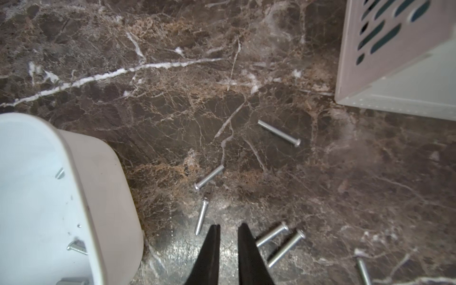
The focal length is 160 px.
Input: Report fingertip-to-white storage box located at (x=37, y=197) range.
Output: about 221 mm
Input: Camera-to-slotted file organizer located at (x=394, y=86) range?
Output: about 108 mm
Input: Is the slotted file organizer located at (x=394, y=86) located at the right of the gripper, in this picture?
Output: yes
Input: Find the gripper-frame vertical offset from the pointing axis to the slotted file organizer located at (x=394, y=86).
Output: up 71 mm
